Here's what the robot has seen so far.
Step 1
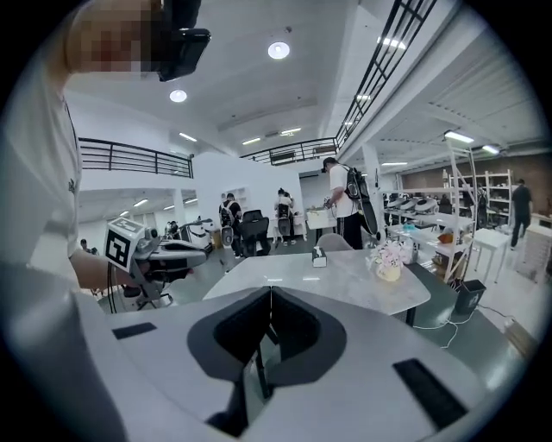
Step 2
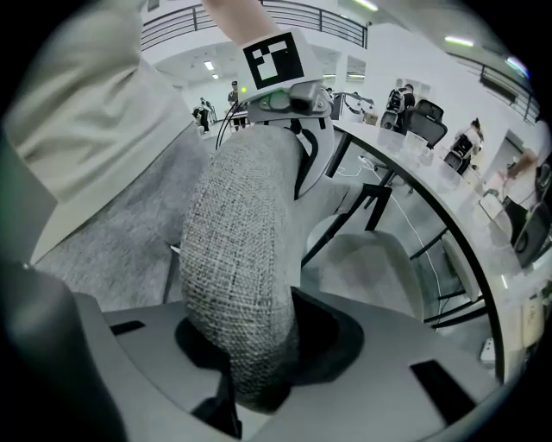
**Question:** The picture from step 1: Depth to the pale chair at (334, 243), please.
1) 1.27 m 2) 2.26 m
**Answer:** 1

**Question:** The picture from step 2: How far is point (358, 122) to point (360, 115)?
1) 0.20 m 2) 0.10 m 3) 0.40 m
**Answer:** 1

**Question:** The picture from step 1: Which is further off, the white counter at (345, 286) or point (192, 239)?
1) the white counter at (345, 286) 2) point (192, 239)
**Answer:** 2

